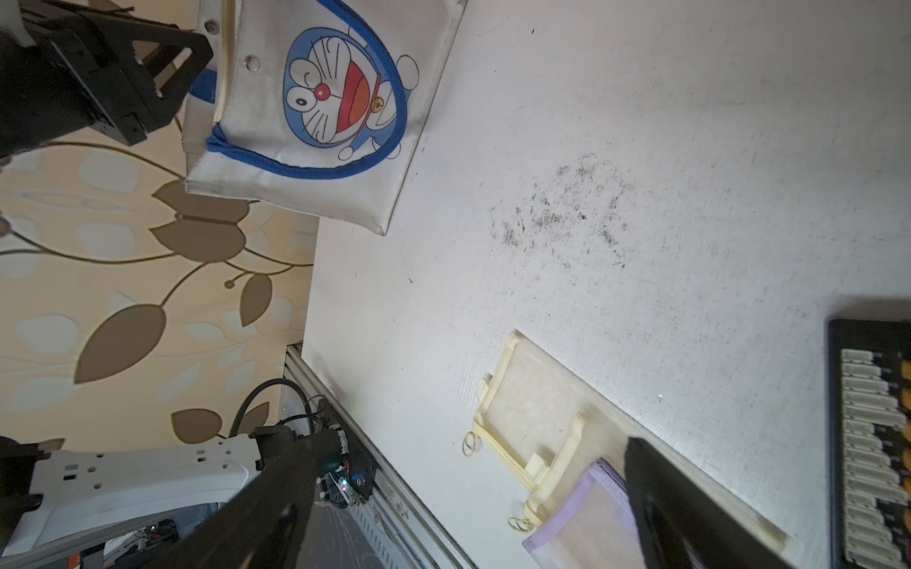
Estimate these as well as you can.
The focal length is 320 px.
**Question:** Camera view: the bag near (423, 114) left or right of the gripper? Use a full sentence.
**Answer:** The bag near (423, 114) lies to the gripper's left.

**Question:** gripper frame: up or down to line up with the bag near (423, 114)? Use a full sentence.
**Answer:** In the tool frame, pointing straight at the bag near (423, 114) requires the gripper to move up.

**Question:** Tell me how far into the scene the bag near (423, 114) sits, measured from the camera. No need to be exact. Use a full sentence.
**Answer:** The camera is separated from the bag near (423, 114) by 44 cm.

